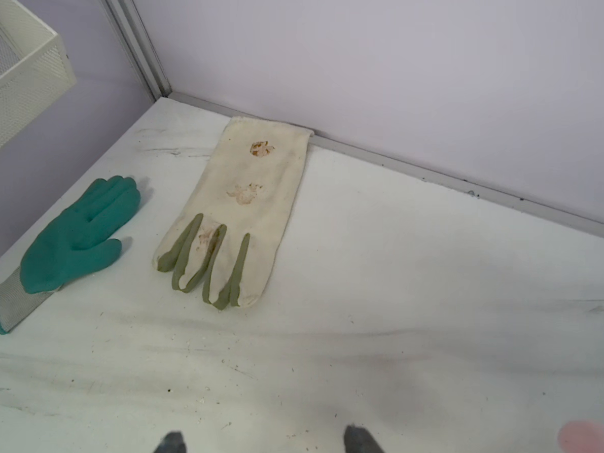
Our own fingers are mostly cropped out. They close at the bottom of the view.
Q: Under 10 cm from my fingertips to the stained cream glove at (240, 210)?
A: no
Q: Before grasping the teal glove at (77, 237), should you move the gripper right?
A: no
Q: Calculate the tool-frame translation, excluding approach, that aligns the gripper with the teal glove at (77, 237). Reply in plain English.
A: The sideways and vertical offset from the gripper's axis to the teal glove at (77, 237) is 23.6 cm left and 8.4 cm down.
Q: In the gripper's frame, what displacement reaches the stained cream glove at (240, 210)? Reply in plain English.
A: Shift 3.0 cm left, 4.9 cm down and 32.1 cm forward.
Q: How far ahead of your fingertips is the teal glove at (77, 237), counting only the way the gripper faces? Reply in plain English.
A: 32.6 cm forward.
